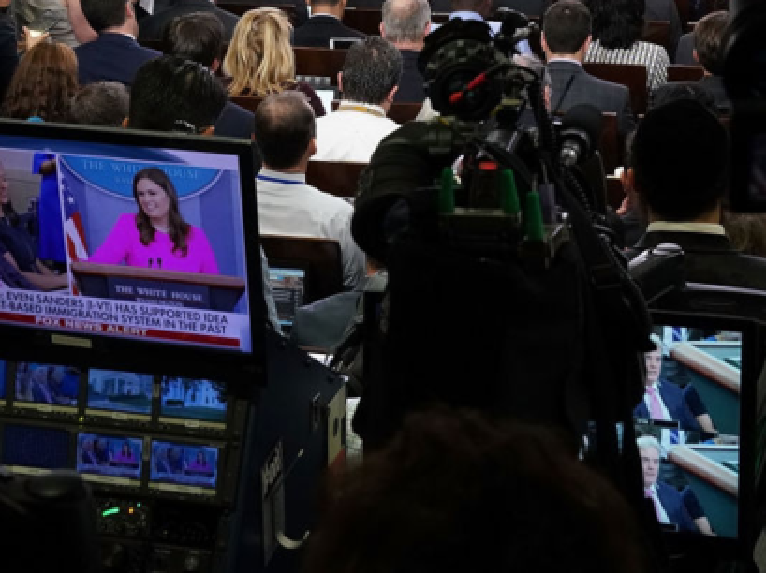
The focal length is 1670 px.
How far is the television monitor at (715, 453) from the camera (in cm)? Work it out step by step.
Edges: (750, 340), (744, 559)
Actual size ≈ 33.8 cm
Size in the image = √((750 − 744)² + (559 − 340)²) = 219 px
Depth = focal length × actual size ÷ size in the image = 1670 × 33.8 ÷ 219 = 257.7 cm
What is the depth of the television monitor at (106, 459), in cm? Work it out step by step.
Edges: (76, 453), (142, 460)
Actual size ≈ 10.5 cm
Size in the image = √((142 − 76)² + (460 − 453)²) = 66 px
Depth = focal length × actual size ÷ size in the image = 1670 × 10.5 ÷ 66 = 265.7 cm
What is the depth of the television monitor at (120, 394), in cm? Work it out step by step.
Edges: (87, 388), (152, 395)
Actual size ≈ 10.4 cm
Size in the image = √((152 − 87)² + (395 − 388)²) = 65 px
Depth = focal length × actual size ÷ size in the image = 1670 × 10.4 ÷ 65 = 267.2 cm
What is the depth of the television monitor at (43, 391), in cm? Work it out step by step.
Edges: (13, 387), (80, 387)
Actual size ≈ 10.7 cm
Size in the image = 80 − 13 = 67 px
Depth = focal length × actual size ÷ size in the image = 1670 × 10.7 ÷ 67 = 266.7 cm
